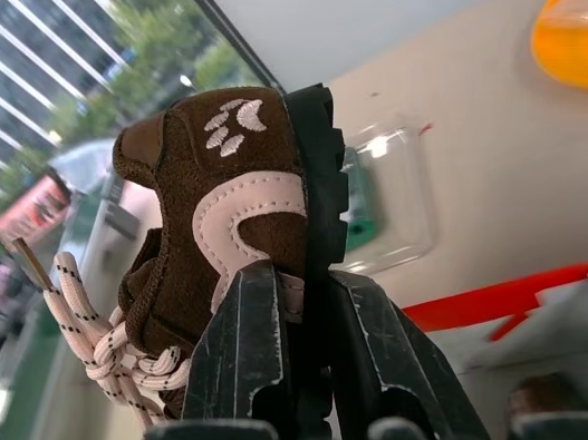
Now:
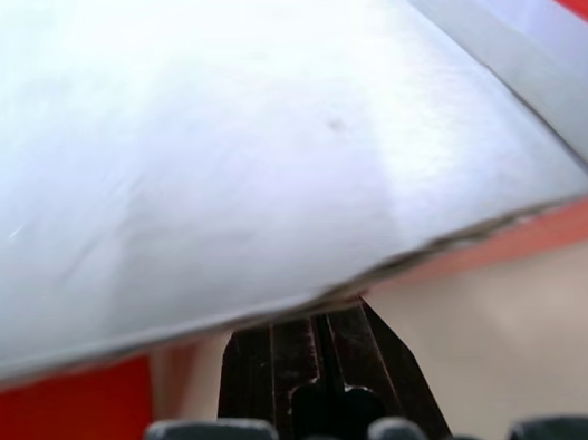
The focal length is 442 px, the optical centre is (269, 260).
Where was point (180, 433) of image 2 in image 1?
on the gripper
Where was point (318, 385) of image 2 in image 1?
on the gripper
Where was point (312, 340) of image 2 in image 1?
on the gripper
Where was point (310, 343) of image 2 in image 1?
on the gripper
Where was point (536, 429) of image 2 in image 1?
on the gripper
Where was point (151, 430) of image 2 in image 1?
on the gripper
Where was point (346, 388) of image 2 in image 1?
on the gripper
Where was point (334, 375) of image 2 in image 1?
on the gripper
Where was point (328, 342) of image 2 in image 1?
on the gripper
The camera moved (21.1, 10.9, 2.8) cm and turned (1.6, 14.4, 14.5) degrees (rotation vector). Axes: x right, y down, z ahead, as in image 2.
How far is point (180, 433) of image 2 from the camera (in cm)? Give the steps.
Same point in image 1: it moves with the camera, so can't triangulate
Depth by eye ≈ 5.4 cm
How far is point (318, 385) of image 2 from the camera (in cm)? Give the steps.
Same point in image 1: it moves with the camera, so can't triangulate
Depth by eye ≈ 6.5 cm
